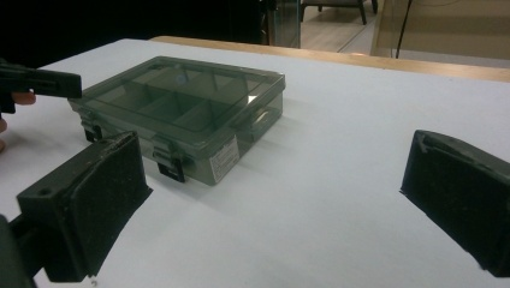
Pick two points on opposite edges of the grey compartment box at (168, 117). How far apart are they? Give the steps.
True span ≈ 20.6 cm
Edge pixels: (72, 105), (265, 131)
Span in pixels = √((265 − 72)² + (131 − 105)²) = 195 px
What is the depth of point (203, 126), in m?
0.207
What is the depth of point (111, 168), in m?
0.071
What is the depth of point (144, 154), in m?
0.252
